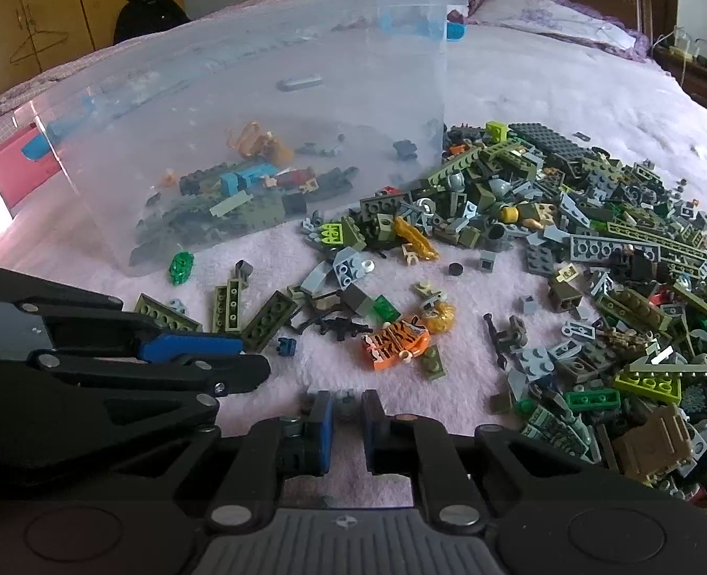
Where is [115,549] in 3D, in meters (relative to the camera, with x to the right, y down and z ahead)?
(-0.035, 0.038, 0.039)

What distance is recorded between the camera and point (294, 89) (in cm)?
19.9

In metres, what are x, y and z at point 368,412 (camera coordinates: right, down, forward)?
(0.005, 0.038, 0.116)

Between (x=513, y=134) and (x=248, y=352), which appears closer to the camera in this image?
(x=248, y=352)

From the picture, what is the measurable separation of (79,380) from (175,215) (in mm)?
158

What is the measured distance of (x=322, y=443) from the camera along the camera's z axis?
10.0 cm

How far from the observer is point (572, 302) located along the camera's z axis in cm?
18.2

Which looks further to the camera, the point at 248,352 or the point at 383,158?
the point at 383,158

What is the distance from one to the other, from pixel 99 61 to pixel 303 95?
117 mm

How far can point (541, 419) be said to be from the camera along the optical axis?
136 mm

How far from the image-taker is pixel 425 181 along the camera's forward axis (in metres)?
0.260

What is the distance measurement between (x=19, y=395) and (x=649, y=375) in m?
0.221

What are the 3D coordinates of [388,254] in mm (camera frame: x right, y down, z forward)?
(20, -19, 227)

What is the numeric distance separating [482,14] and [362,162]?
5.081 feet

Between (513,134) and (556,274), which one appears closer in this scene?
(556,274)

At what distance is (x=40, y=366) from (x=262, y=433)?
7.1cm

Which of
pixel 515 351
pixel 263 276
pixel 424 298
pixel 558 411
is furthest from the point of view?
pixel 263 276

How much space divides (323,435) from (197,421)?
42 mm

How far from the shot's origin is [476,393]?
0.515 ft

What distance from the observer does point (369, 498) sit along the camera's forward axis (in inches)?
5.16

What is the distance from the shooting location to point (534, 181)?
0.844 feet

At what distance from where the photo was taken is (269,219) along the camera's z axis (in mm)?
257

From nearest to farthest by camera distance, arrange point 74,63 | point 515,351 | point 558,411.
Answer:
1. point 558,411
2. point 515,351
3. point 74,63
